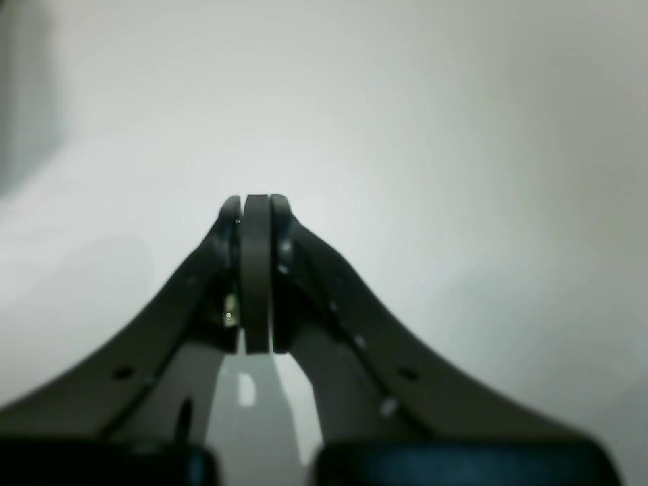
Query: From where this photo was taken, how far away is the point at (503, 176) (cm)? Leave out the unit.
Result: 21.6
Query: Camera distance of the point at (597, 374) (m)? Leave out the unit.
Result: 0.209
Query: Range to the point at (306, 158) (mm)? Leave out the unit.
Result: 199
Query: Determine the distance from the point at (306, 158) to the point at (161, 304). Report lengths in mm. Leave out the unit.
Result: 142
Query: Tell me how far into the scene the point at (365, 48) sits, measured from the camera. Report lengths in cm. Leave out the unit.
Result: 21.3
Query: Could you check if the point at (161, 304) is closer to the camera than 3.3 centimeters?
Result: Nope
